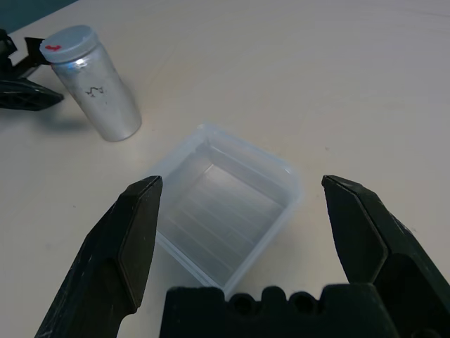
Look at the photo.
(1) In the real world, how wide is the bottle located at 80,61?
Solution: 50 millimetres
(2) What's the camera's distance to the round grey cap located at 69,44?
Solution: 240 millimetres
(3) Camera-to-bottle located at 80,61 range?
Solution: 247 millimetres
